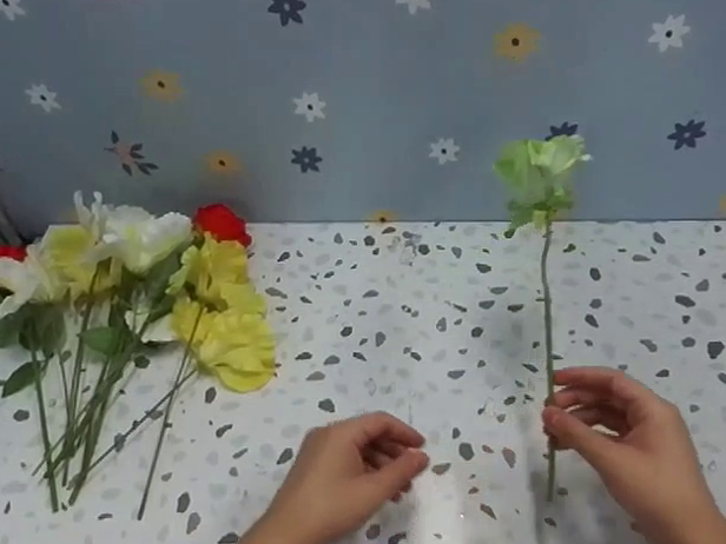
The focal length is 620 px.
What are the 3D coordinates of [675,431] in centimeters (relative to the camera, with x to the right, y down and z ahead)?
(22.3, 11.5, 44.8)

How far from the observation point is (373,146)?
2.432 ft

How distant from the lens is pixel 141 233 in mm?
690

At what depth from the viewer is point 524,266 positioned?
753 mm

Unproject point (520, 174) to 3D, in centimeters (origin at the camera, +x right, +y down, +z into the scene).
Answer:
(12.6, -7.8, 50.9)

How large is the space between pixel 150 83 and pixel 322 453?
46.9 cm

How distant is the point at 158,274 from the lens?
2.297 feet

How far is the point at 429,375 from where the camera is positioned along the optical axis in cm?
66.0

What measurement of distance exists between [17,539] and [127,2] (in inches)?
21.11

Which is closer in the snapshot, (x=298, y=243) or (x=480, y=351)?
(x=480, y=351)

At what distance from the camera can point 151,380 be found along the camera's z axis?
0.677m

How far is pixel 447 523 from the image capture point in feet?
1.809

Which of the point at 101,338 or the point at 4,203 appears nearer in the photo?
the point at 101,338

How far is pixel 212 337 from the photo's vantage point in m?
0.666

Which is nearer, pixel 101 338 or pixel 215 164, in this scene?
pixel 101 338

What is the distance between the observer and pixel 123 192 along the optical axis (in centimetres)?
80.2

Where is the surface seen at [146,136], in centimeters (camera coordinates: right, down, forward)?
(-26.2, -16.4, 75.0)

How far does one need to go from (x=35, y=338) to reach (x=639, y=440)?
0.639 meters

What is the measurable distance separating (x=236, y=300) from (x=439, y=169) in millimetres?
289

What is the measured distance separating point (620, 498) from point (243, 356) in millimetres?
389

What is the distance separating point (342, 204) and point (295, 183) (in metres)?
0.069
